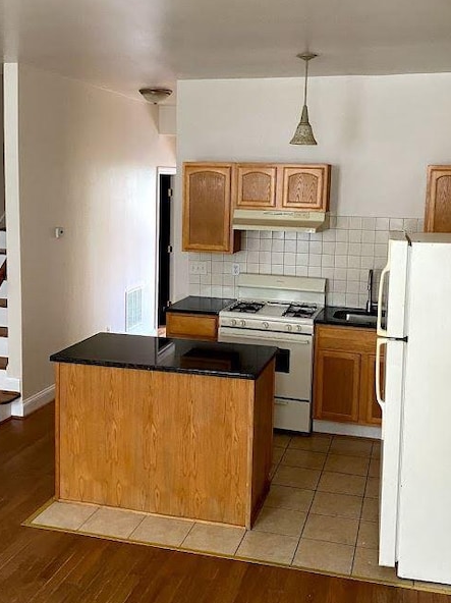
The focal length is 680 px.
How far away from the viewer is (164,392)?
147 inches

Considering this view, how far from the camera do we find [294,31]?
3.74 meters

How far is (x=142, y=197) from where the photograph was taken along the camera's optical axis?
24.8ft

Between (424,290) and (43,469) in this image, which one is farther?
(43,469)

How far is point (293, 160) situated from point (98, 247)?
2.19 metres

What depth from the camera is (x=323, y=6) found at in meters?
3.22

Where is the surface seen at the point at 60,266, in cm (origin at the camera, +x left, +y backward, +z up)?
(142, -586, 31)

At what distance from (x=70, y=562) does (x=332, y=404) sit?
2.38 m

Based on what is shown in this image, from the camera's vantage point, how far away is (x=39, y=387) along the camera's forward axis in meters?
5.66

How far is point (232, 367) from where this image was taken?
3702 mm

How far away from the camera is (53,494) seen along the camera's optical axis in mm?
4135

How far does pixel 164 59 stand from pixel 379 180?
190 cm

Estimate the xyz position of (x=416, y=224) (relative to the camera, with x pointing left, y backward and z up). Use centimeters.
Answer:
(-149, -526, 60)

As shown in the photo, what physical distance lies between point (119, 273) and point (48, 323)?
1.54 m

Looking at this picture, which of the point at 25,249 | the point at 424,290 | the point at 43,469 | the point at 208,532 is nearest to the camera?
the point at 424,290

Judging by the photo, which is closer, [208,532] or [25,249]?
[208,532]

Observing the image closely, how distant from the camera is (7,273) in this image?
17.6 ft

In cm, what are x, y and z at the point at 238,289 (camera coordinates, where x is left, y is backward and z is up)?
(-11, -578, 10)

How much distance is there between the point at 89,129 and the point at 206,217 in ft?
5.28

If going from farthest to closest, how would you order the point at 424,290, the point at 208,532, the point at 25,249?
1. the point at 25,249
2. the point at 208,532
3. the point at 424,290

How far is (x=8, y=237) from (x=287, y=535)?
3.08 metres

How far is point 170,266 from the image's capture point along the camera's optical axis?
8.60 m

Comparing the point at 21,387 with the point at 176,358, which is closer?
the point at 176,358
